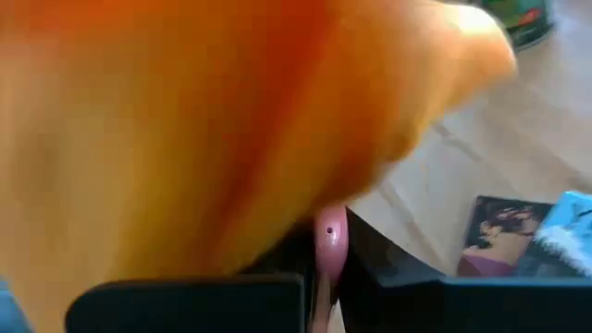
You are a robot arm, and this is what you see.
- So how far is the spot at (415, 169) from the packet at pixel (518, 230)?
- 11.9cm
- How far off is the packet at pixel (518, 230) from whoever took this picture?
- 23.4cm
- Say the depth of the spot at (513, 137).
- 29.0cm
